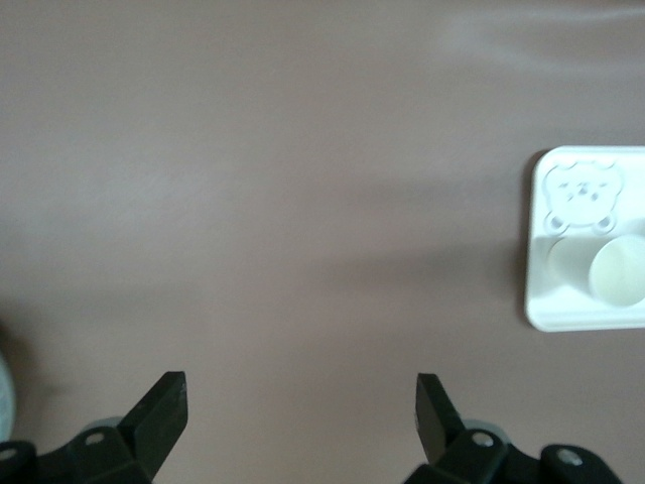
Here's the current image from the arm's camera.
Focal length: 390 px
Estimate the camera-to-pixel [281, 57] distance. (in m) 0.422
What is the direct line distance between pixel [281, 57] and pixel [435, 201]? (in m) 0.235
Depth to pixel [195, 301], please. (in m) 0.449
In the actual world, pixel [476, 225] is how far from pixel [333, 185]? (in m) 0.178
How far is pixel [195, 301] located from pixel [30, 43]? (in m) 0.316
